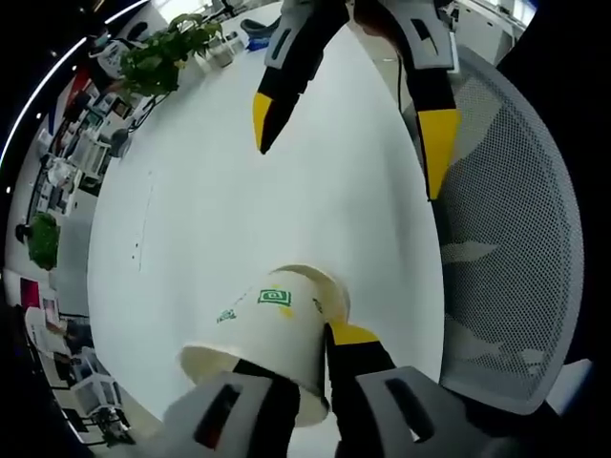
What's the 3D distance the held cup at pixel (272, 329) to pixel (282, 165)?
[A] 90 centimeters
[B] 28 centimeters
[C] 50 centimeters
=> B
Tell me how far into the scene the held cup at pixel (272, 329) sits, measured from the camera.
[A] 7 centimeters
[B] 27 centimeters
[C] 53 centimeters
[D] 14 centimeters
=> A
Find the distance between pixel (282, 165) and the camera.
[A] 31 centimeters
[B] 19 centimeters
=> A
Report the depth value at pixel (277, 62).
[A] 10 centimeters
[B] 7 centimeters
=> A
